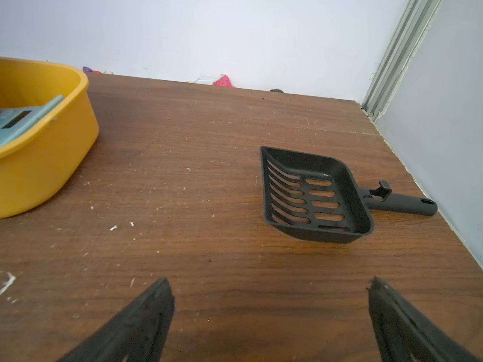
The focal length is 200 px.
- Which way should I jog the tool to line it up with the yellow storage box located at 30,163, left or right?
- left
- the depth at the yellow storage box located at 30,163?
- about 0.164 m
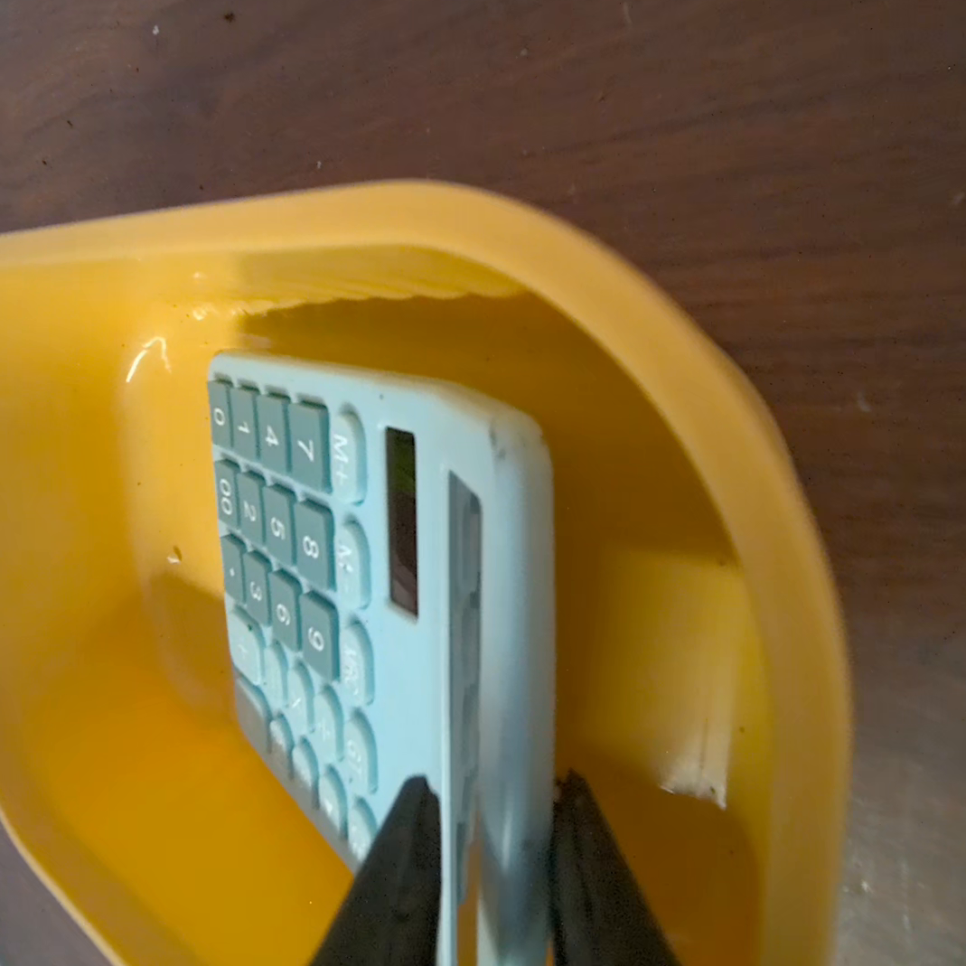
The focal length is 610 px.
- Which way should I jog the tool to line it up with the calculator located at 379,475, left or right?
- left
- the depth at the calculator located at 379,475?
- about 0.108 m
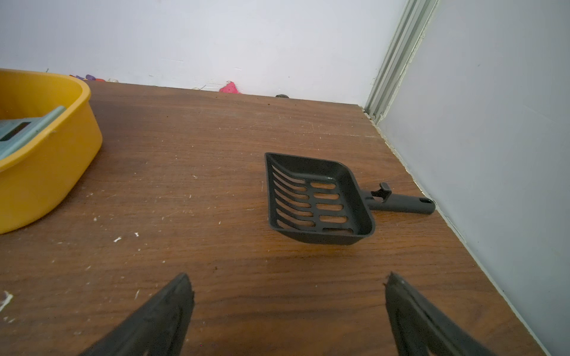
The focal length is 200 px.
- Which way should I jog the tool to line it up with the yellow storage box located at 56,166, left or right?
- left
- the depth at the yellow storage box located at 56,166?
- about 0.176 m
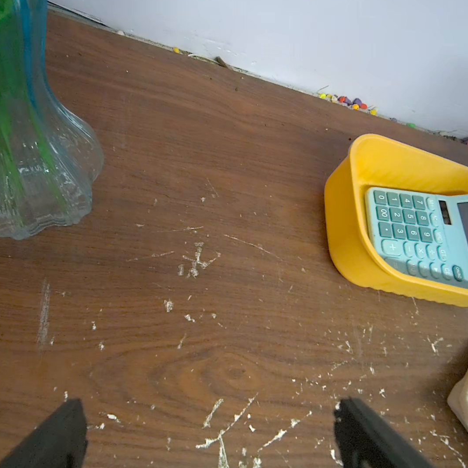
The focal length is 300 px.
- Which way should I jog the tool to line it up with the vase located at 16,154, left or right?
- left
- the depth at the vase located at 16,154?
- about 0.191 m
